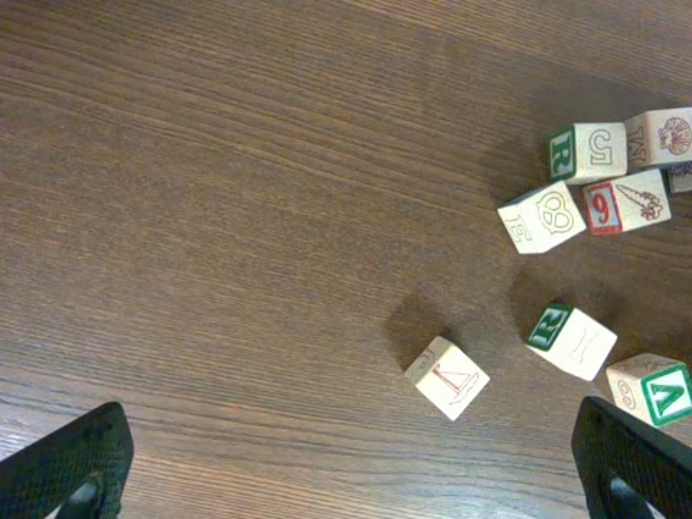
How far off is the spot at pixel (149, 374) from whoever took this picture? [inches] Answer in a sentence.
From the viewpoint of this photo, the spot at pixel (149, 374) is 10.5in away.
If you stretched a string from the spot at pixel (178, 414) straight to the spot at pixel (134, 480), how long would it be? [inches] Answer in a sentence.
The estimated distance from the spot at pixel (134, 480) to the spot at pixel (178, 414) is 1.7in.
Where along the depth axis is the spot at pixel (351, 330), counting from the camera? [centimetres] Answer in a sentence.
In this image, the depth of the spot at pixel (351, 330) is roughly 27.6cm.
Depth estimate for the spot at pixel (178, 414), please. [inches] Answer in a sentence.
Measured from the camera, the spot at pixel (178, 414) is 10.5in away.
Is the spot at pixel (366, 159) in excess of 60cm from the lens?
no
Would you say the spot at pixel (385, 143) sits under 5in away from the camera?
no
